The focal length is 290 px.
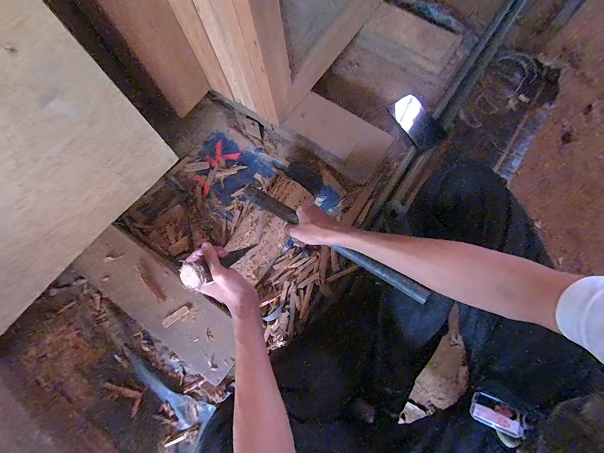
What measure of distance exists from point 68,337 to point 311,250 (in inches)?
22.60

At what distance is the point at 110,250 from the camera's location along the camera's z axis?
0.625 metres

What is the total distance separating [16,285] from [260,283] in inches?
18.29

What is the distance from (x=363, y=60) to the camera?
0.797m

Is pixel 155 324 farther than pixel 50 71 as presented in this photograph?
Yes

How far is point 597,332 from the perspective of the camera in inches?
9.51

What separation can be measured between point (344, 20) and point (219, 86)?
0.344 meters

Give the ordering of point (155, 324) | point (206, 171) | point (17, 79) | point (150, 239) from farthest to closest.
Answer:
1. point (206, 171)
2. point (150, 239)
3. point (155, 324)
4. point (17, 79)

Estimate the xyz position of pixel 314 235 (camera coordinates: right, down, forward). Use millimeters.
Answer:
(22, 15, 501)

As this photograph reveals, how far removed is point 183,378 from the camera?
0.609 meters

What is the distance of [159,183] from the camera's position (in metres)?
0.724

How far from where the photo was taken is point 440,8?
831mm

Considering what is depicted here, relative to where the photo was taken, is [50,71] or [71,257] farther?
[71,257]

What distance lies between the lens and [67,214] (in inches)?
21.74

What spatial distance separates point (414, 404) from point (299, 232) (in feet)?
1.443

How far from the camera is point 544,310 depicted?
31.1 centimetres

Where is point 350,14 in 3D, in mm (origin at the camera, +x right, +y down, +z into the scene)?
(119, -526, 711)

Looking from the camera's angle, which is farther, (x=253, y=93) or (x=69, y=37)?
(x=253, y=93)

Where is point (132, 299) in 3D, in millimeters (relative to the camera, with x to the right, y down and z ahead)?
(-357, 153, 602)

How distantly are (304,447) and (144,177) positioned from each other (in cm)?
60.5

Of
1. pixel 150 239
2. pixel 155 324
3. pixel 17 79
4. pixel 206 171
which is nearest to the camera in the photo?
pixel 17 79

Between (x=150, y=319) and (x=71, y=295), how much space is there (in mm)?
229

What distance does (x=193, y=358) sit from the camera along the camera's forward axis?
1.825 feet
